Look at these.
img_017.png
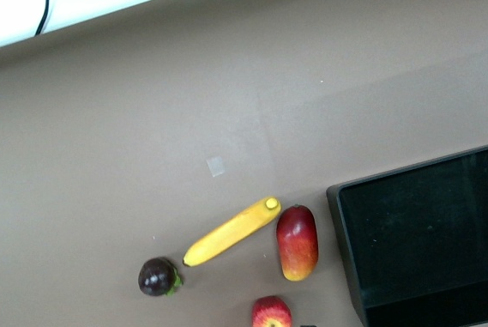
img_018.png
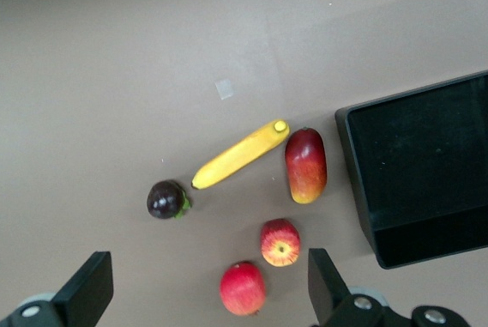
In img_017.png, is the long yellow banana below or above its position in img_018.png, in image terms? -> below
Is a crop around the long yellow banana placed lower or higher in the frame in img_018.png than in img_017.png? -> higher
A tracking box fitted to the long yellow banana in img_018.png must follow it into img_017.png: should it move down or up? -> down
